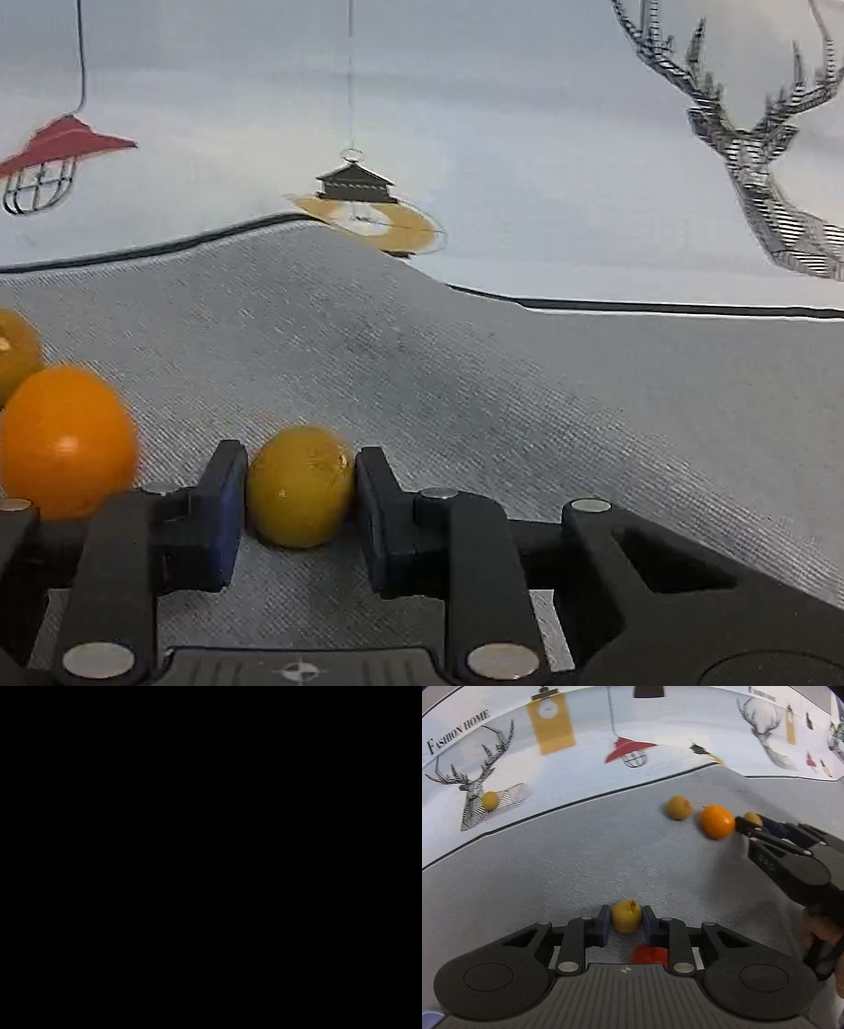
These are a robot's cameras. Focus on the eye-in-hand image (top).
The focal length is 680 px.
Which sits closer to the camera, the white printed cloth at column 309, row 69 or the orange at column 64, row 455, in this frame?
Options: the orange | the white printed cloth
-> the orange
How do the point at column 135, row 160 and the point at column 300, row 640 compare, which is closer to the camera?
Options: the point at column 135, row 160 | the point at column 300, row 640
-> the point at column 300, row 640
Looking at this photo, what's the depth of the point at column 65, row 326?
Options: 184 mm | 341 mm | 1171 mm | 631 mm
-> 184 mm
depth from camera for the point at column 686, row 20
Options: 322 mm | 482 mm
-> 322 mm
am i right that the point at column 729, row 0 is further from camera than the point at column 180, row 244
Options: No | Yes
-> Yes
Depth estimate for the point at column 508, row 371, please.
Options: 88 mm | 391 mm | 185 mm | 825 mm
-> 185 mm
